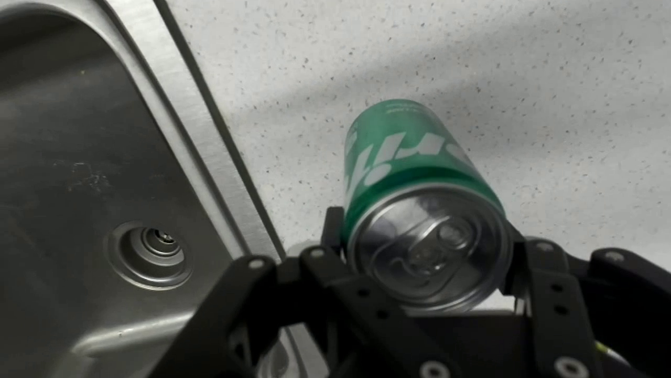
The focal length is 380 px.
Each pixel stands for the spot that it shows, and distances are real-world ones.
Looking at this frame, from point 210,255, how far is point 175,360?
45.6cm

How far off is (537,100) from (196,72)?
24.6cm

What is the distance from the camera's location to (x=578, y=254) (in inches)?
13.65

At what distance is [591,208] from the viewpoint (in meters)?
0.32

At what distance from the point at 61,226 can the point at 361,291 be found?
0.53 meters

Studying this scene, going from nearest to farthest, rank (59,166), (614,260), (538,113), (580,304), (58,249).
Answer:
(580,304), (614,260), (538,113), (59,166), (58,249)

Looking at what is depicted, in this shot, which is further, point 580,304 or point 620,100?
point 620,100

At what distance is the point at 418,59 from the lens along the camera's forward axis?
26.5 cm

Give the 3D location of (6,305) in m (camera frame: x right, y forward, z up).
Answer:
(-0.454, 0.523, -0.165)

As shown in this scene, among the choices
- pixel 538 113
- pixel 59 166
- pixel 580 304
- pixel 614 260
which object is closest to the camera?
pixel 580 304

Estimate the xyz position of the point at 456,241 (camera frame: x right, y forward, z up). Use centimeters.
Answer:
(4.2, 13.7, -2.0)

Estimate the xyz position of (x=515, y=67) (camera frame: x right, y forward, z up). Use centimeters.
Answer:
(12.4, 26.9, 8.2)

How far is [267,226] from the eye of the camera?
1.085ft

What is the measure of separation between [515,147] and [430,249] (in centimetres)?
19.8

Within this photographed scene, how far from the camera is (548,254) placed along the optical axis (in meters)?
0.12

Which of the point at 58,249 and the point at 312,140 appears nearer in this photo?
the point at 312,140

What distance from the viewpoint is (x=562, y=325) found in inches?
3.19

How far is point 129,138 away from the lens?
0.43 meters

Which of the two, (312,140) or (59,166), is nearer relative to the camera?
(312,140)

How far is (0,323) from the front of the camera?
52.6 centimetres

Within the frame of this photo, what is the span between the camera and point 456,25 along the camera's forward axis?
255 mm

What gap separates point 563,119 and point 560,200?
2.84 inches

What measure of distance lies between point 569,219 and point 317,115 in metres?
0.23
